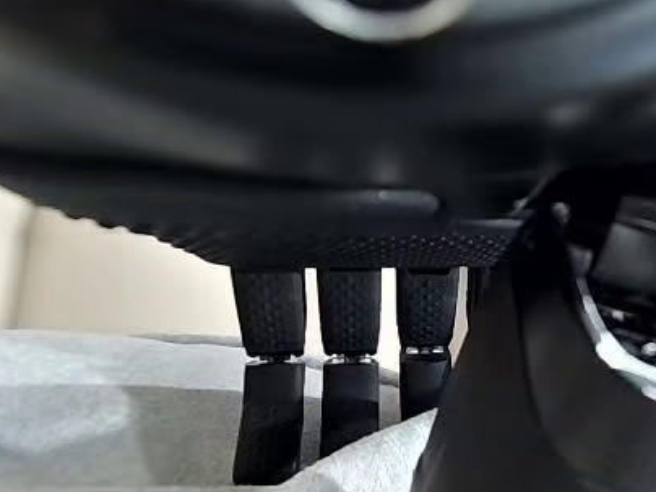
How far away does point (x=284, y=145) sit from the point where this was shot (cm)? Tell me briefly. Answer: Maybe 6.5 centimetres.
How far away does point (x=577, y=307) sit from the point where this was shot (cm)? Tell me briefly. Answer: Maybe 6.1 centimetres.
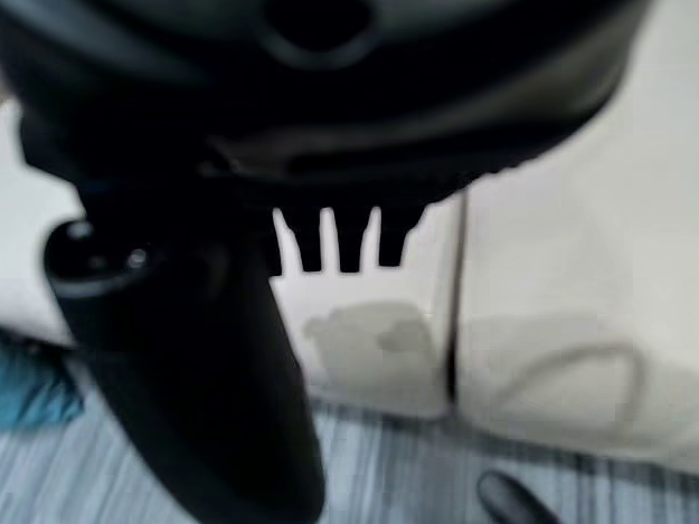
How far away does point (x=677, y=151) sit from the point where this was shot (cm)? Tell me briefly. Answer: Maybe 22.6 centimetres.
How far away does point (x=526, y=108) sit from the point where this was shot (cm)? Tell me briefly. Answer: Maybe 5.5 centimetres.
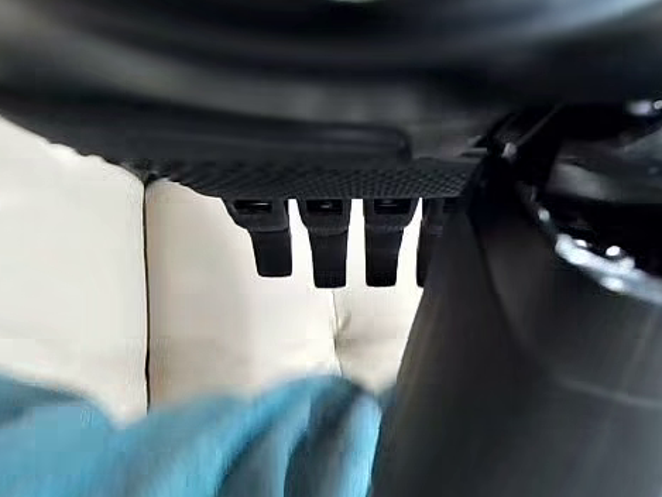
How far away does point (x=394, y=189) sit from the point where this was shot (cm)? Tell me briefly. Answer: Maybe 9.5 centimetres.
How far away does point (x=592, y=393) sit from the point where this was shot (cm)? Tell me briefly. Answer: Maybe 6.2 centimetres.
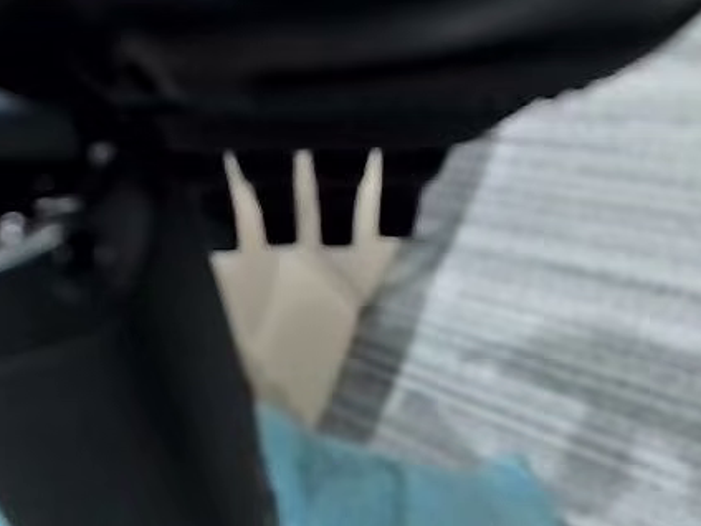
How far away does point (x=630, y=156) sit from the point where this was shot (cm)? Tell me briefly. Answer: Maybe 52.1 centimetres.
How far away does point (x=185, y=227) sit from the point where this was shot (cm)? Tell me briefly. Answer: Maybe 6.9 centimetres.
